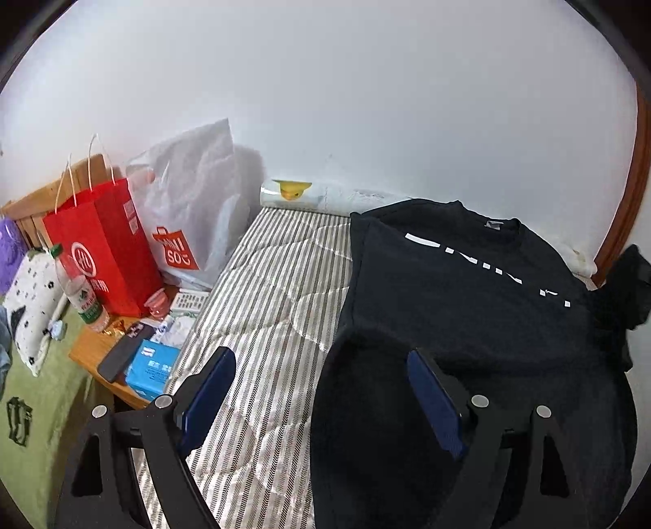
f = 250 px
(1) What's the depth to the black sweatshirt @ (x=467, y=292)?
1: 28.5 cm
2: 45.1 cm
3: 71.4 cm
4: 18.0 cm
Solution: 1
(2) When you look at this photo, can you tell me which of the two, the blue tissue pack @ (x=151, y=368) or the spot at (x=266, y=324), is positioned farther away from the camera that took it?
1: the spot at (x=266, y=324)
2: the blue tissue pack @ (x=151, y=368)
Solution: 2
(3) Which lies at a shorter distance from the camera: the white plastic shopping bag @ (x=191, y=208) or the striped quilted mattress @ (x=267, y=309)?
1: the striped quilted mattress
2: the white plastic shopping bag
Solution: 1
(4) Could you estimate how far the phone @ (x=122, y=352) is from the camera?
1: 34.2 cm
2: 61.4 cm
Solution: 1
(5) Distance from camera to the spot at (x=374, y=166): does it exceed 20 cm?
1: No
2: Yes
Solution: 2
